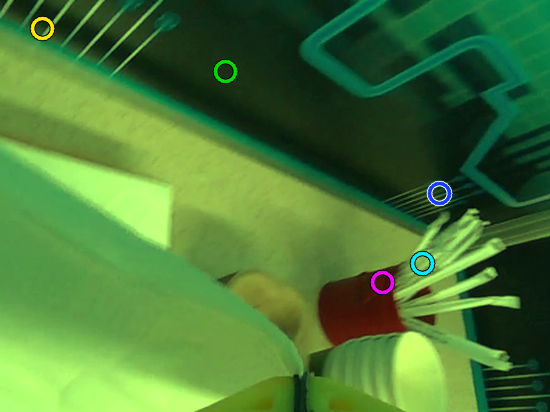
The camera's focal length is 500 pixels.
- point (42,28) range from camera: 46.3 cm.
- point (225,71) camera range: 53.1 cm.
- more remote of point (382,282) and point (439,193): Point (439,193).
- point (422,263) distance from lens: 54.7 cm.
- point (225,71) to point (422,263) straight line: 29.9 cm.
